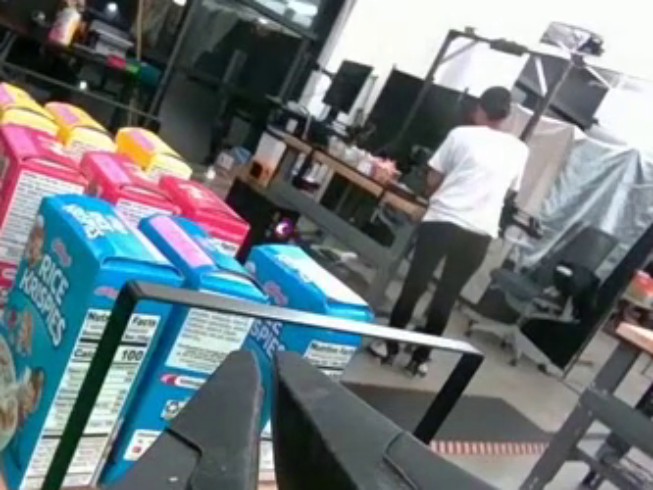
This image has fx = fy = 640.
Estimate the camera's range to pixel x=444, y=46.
373.0 centimeters
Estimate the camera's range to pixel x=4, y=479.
26.5 centimeters
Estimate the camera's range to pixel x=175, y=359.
27.0 centimeters
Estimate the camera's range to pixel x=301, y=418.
8.0 centimeters
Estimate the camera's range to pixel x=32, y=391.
26.7 centimeters
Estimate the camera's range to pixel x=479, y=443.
270.4 centimeters
